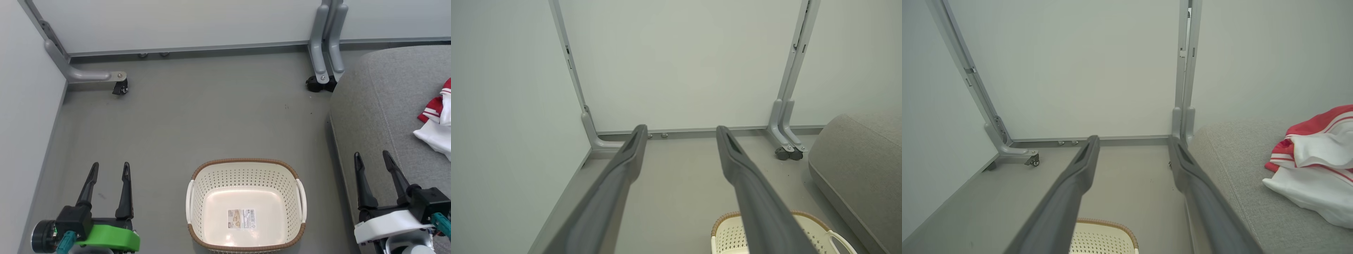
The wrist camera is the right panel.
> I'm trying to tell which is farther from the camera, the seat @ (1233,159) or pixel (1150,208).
pixel (1150,208)
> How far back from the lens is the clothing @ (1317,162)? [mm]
221 mm
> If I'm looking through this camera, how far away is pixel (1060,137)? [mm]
977 mm
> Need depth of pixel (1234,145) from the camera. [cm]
37.8 cm
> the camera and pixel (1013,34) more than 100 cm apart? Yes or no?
no
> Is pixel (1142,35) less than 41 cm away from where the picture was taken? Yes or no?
no
